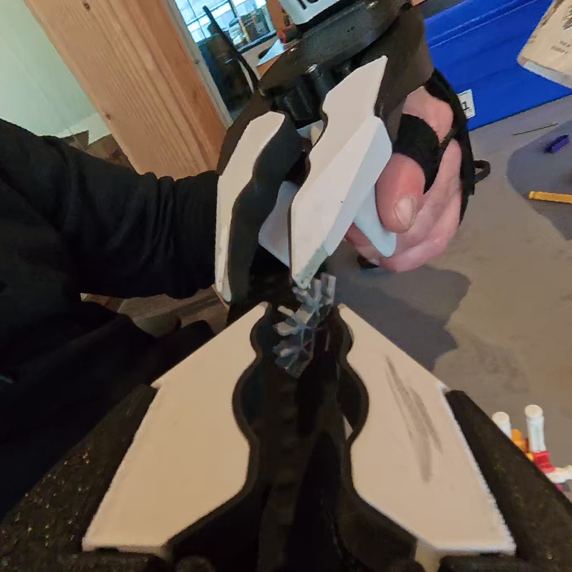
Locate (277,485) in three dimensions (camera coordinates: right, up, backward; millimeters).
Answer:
(-4, -107, -201)

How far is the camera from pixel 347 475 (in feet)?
0.226

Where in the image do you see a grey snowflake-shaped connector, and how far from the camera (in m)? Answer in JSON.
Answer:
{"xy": [294, 341], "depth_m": 0.129}

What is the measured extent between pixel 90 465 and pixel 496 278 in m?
0.291

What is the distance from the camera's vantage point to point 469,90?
0.500 meters

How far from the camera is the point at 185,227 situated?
0.410 metres

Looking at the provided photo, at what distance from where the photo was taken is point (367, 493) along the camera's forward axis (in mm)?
65

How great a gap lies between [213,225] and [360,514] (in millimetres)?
363

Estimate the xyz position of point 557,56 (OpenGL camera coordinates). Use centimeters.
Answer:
(17.2, 14.1, -27.7)

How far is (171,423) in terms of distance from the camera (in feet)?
0.270

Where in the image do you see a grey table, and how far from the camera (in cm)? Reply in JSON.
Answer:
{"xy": [554, 548], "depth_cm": 5.5}

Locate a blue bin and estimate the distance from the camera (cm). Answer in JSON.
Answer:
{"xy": [496, 39], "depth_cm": 46.5}

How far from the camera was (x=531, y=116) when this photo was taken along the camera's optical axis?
19.16 inches

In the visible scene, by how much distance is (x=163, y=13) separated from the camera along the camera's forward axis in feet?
2.891

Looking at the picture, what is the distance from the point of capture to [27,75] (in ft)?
8.935
